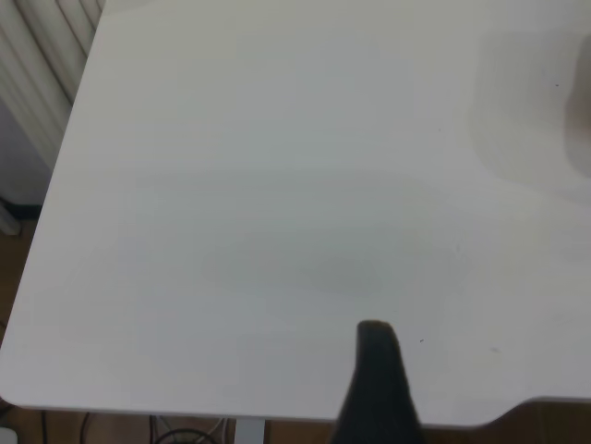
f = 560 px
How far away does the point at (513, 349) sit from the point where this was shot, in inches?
About 18.4 inches
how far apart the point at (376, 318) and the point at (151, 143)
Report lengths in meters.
About 0.285 meters
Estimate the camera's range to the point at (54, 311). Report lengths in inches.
About 19.5 inches
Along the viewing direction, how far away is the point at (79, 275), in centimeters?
About 51.0 centimeters
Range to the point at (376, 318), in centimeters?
About 48.3 centimeters
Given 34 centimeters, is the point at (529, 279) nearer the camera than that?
No
